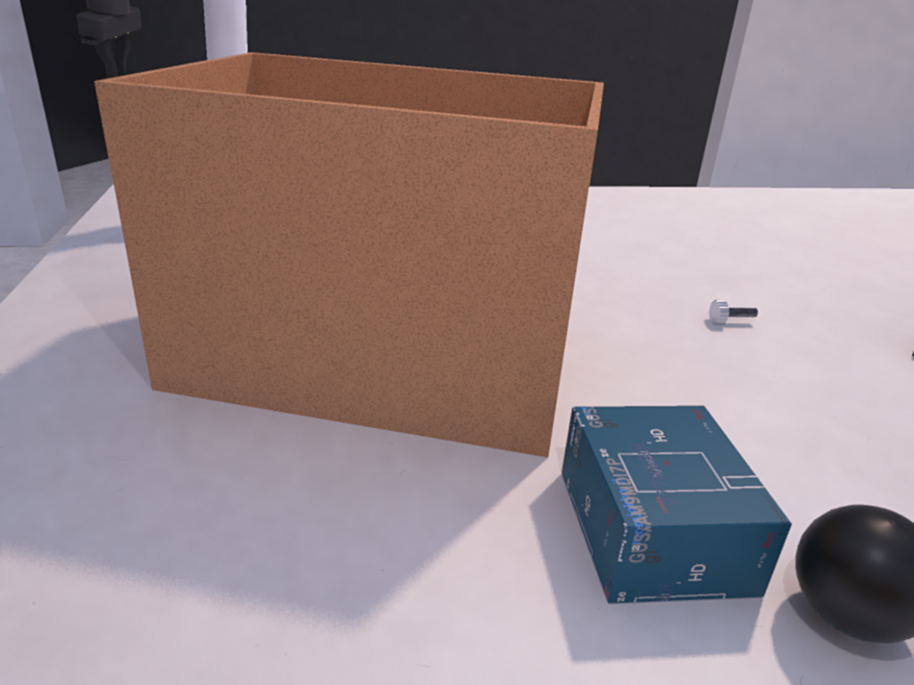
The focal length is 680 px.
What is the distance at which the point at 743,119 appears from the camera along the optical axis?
1330mm

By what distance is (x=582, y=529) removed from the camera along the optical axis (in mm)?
406

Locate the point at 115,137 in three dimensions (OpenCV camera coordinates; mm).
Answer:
(-213, -128, 424)

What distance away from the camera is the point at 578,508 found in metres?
0.41

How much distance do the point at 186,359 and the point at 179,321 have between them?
0.102ft

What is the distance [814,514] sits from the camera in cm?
43.3

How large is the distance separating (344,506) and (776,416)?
1.116 feet

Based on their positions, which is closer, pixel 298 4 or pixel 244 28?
pixel 244 28

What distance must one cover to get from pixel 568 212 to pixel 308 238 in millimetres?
162

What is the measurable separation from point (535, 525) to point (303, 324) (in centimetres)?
20.1

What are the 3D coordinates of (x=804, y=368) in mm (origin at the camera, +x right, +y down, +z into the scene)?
(307, 23, 601)

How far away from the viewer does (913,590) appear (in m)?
0.31

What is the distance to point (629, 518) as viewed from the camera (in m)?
0.34

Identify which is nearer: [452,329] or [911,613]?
[911,613]

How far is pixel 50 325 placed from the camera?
0.59 m

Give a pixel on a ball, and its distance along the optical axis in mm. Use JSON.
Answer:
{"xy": [860, 572], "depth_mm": 320}

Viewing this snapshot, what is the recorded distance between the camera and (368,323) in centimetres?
44.9

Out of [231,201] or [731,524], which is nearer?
[731,524]
